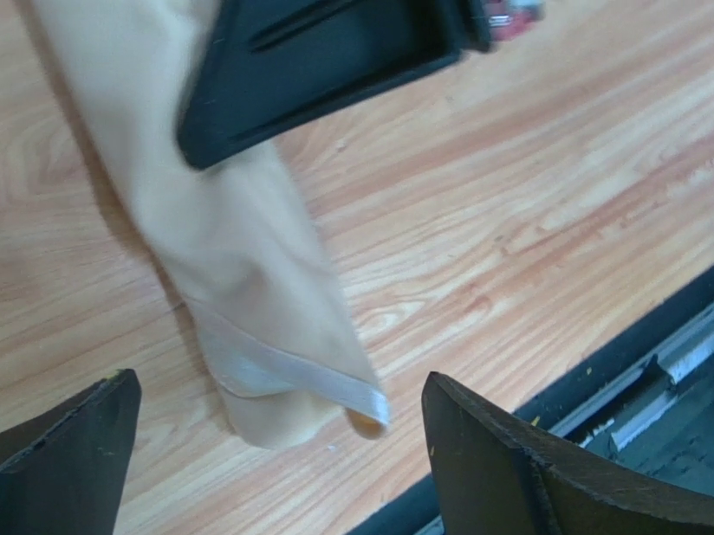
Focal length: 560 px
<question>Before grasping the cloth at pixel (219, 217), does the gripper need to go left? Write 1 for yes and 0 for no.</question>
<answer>1</answer>
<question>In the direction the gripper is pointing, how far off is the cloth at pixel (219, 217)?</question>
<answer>Approx. 5.0 centimeters</answer>
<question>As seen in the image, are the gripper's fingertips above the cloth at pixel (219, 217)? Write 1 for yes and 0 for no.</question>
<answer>0</answer>
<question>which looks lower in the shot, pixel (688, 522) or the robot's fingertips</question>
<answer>Pixel (688, 522)</answer>
